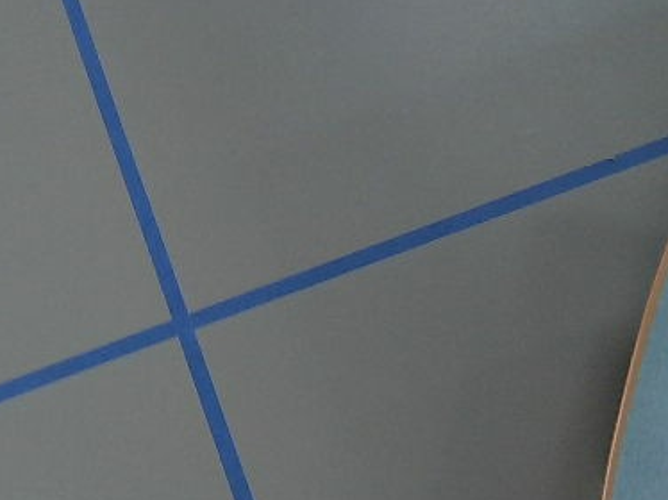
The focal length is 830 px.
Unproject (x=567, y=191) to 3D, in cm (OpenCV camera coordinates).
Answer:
(13.4, -3.3, 50.4)

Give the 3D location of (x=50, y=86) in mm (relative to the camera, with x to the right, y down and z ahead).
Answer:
(-174, -101, 502)

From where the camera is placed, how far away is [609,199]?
1.654 ft

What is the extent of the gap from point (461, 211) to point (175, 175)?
0.557 ft

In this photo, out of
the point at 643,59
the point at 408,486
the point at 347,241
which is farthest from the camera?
the point at 643,59

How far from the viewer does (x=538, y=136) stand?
1.678 ft

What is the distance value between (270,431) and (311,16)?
25.5 cm

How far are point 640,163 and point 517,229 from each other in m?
0.083

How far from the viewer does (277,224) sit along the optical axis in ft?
1.603

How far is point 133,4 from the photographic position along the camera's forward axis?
51.9cm

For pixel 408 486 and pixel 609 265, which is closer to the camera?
pixel 408 486

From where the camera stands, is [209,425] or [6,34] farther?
[6,34]

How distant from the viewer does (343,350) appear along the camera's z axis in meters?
0.472

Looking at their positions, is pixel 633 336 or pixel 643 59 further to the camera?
pixel 643 59

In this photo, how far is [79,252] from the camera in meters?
0.477

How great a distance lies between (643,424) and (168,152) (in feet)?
0.976

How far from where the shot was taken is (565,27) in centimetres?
53.1

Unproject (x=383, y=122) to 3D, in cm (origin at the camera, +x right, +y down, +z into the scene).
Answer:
(2.9, -7.6, 50.8)

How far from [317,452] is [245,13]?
271mm

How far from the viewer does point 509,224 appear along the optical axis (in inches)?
19.56

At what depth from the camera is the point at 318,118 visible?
1.662 feet

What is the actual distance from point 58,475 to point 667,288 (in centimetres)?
33.4

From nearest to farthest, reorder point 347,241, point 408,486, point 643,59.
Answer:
1. point 408,486
2. point 347,241
3. point 643,59
